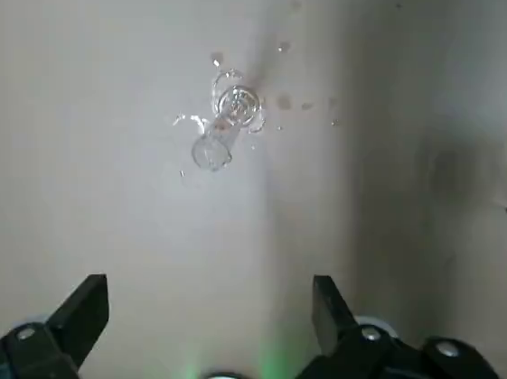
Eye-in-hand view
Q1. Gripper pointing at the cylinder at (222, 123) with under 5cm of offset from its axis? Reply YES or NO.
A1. NO

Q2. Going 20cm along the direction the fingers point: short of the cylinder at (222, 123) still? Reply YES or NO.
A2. YES

